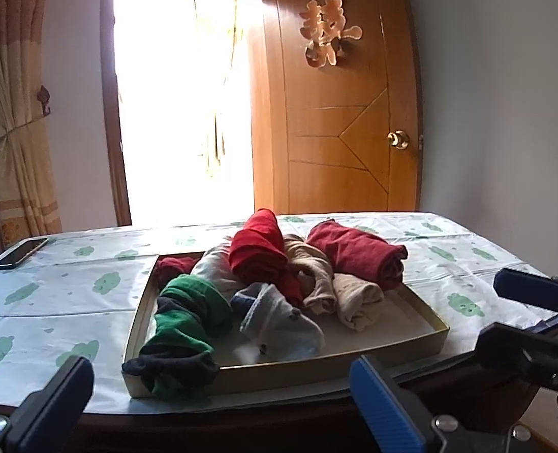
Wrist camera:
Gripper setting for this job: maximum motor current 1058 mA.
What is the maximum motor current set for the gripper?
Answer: 1058 mA
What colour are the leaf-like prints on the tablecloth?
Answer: green
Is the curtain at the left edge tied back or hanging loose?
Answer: tied back
Along the viewing direction, how far away is the dark phone located at column 20, row 254 (centimeters)? Leave out the unit.
Answer: 48.7
Please determine how far apart the dark phone located at column 20, row 254 and the dark red roll located at column 357, row 253 are. Use centimeters. Leave out the unit.
Answer: 64.4
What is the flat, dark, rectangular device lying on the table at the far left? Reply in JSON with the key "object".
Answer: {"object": "smartphone"}
